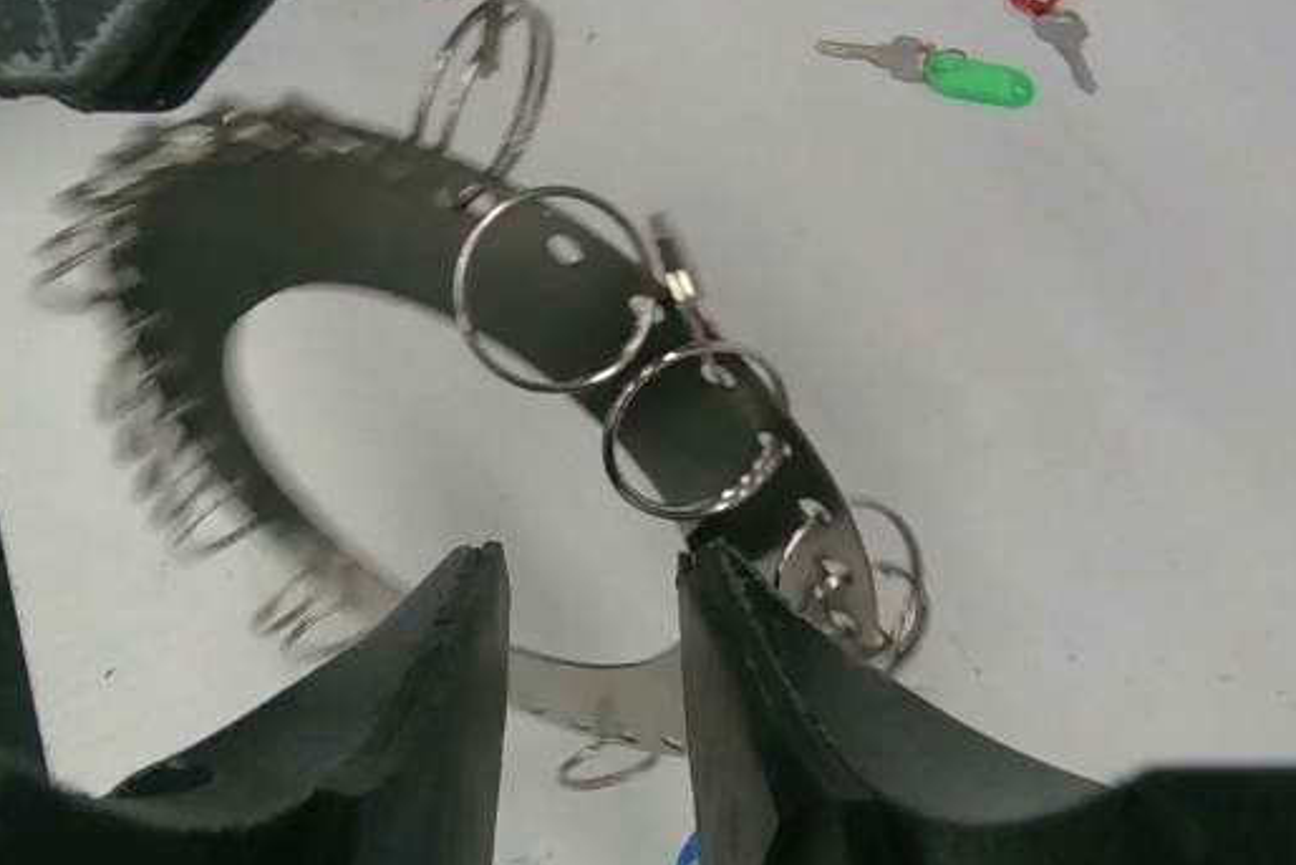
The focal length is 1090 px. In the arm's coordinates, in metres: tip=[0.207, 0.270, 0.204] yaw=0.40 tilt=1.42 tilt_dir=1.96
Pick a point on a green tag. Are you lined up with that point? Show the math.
Green tag: at (974, 79)
Where the gripper would land if lowered vertically: (567, 843)
Gap right in the image ≈ 0.175 m
Gap up in the image ≈ 0.318 m
Image right, in the arm's axes = (cos(yaw), sin(yaw)) = (cos(0.40), sin(0.40)) = (0.921, 0.389)
Image up, in the arm's axes = (-sin(yaw), cos(yaw)) = (-0.389, 0.921)
Move = gap right × image right + gap up × image up = 0.175 × (0.921, 0.389) + 0.318 × (-0.389, 0.921) = (0.037, 0.361) m
Target = tip + move = (0.207, 0.270) + (0.037, 0.361) = (0.244, 0.631) m
Length of the move = √(0.037² + 0.361²) = 0.363 m
Lined up (within 0.02 m)? 0.363 ≥ 0.02, so no
